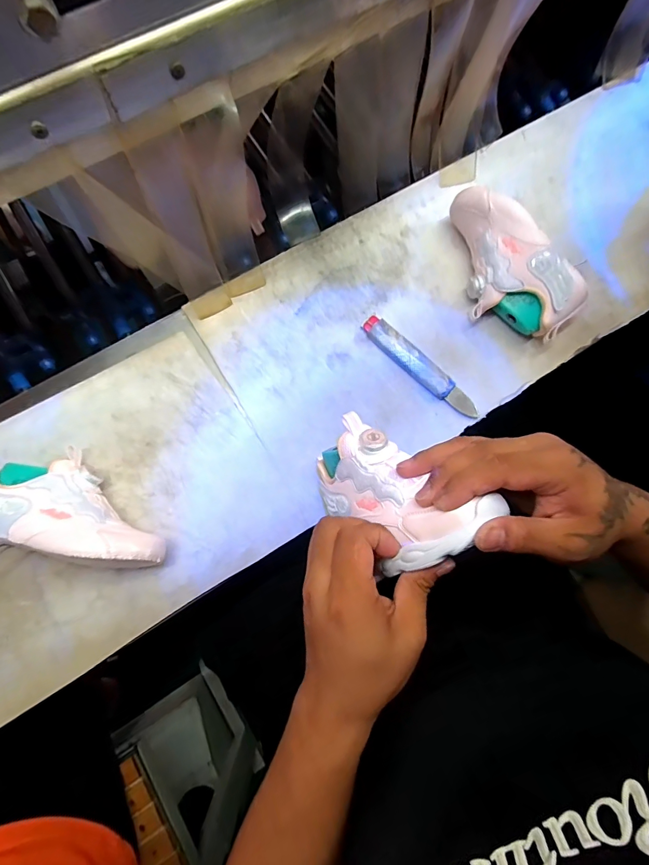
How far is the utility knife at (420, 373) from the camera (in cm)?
46.4
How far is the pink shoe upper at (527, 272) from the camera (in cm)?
45.8
